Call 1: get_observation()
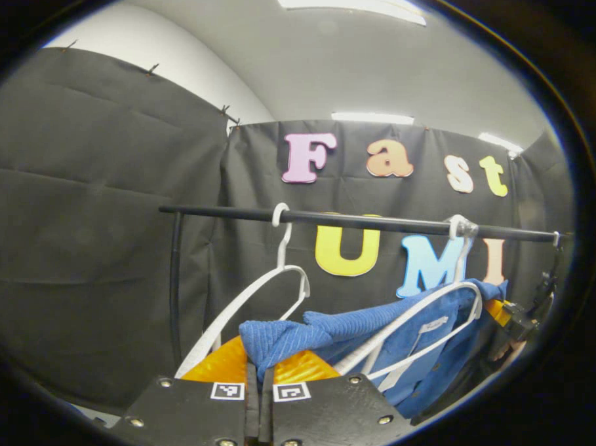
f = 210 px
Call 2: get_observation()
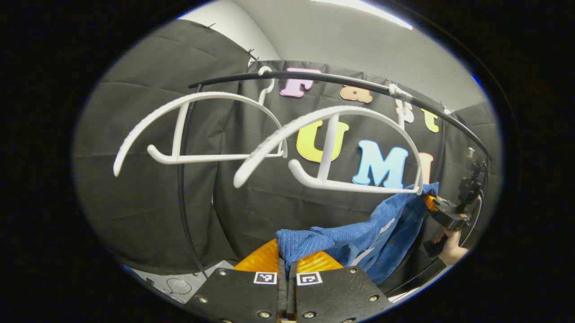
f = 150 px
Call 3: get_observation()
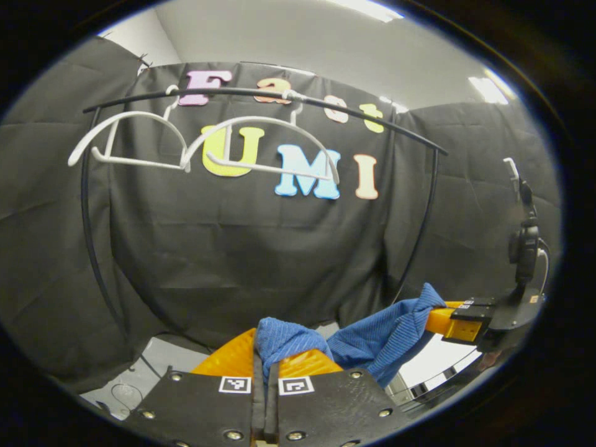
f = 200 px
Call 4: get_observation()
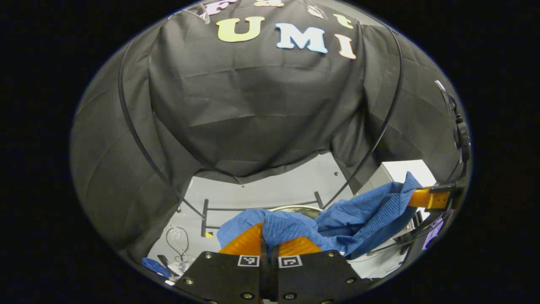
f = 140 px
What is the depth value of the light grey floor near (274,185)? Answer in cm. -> 113.5 centimetres
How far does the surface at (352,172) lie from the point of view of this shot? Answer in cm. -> 116.1 centimetres
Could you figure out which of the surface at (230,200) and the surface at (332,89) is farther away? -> the surface at (230,200)
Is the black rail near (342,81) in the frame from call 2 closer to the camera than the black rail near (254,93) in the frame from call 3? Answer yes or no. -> yes
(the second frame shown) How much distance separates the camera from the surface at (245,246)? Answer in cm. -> 94.7 centimetres
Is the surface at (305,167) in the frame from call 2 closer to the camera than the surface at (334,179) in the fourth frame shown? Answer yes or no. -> yes
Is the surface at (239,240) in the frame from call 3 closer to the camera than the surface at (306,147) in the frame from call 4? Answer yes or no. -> yes
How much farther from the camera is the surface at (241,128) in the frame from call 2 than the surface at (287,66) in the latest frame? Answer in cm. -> 33.0 centimetres
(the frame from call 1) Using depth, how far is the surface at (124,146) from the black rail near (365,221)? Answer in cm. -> 94.1 centimetres
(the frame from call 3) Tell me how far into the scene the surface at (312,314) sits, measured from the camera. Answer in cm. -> 124.4 centimetres
